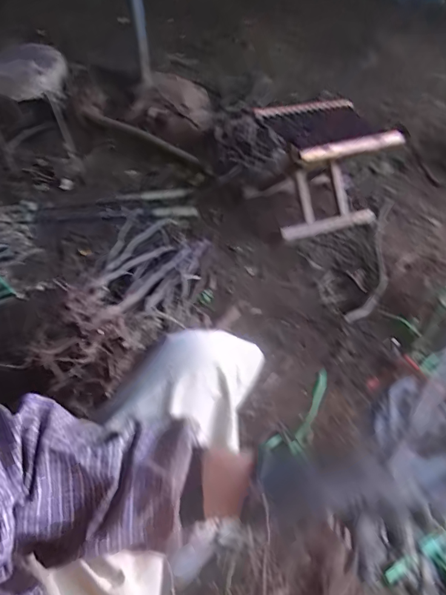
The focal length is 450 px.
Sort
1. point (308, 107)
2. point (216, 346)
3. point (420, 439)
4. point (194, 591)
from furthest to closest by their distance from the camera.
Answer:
point (308, 107), point (420, 439), point (194, 591), point (216, 346)

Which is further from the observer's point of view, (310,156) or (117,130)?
(117,130)

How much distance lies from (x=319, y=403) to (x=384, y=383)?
0.162 meters

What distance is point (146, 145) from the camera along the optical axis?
1.616 m

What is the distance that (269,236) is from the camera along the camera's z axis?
58.15 inches

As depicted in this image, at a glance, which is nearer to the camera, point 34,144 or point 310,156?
point 310,156

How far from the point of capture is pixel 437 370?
1.046m

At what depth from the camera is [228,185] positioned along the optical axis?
61.64 inches

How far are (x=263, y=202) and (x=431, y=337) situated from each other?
2.234 feet

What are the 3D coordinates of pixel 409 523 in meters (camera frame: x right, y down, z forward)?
(0.149, 0.179, 0.360)

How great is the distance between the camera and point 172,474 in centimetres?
34.6

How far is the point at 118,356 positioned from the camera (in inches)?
34.75

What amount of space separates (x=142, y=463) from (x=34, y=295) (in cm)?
99.0

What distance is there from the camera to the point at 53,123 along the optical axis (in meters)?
1.584

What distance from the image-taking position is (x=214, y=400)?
21.02 inches

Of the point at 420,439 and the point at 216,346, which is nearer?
the point at 216,346

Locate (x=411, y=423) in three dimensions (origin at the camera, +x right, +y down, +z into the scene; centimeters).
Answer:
(41.5, 27.7, 99.9)

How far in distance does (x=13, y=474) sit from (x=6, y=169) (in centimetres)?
151.9

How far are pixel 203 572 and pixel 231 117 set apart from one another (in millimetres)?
1537

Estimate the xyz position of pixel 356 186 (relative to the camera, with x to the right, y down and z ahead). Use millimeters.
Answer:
(469, -390, 1596)

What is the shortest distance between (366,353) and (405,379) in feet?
0.343

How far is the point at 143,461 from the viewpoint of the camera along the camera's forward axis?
35.6 cm

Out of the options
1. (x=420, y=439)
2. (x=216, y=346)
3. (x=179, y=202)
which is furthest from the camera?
(x=179, y=202)
